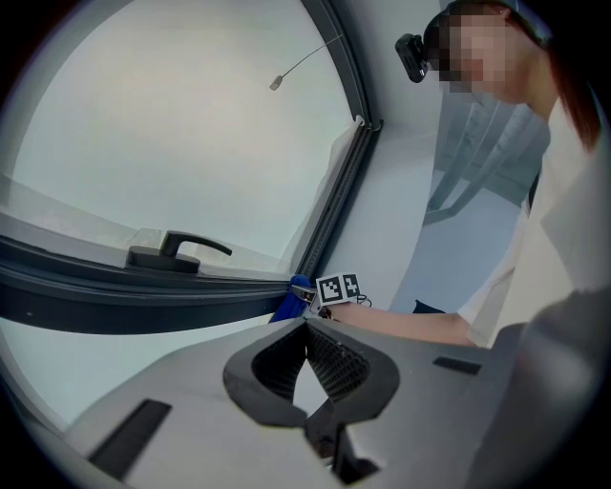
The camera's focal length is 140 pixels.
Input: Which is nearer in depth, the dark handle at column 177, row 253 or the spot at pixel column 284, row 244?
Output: That's the dark handle at column 177, row 253.
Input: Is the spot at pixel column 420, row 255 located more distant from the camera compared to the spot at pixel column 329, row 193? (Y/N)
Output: Y
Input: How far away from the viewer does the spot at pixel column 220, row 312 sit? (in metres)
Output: The depth is 0.250 m.
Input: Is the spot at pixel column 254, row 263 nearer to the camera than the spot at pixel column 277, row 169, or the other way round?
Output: Pretty sure it's the spot at pixel column 277, row 169.
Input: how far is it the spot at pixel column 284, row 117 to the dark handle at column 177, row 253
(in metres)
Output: Somewhere around 0.363 m.
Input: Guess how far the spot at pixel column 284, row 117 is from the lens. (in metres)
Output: The depth is 0.273 m.
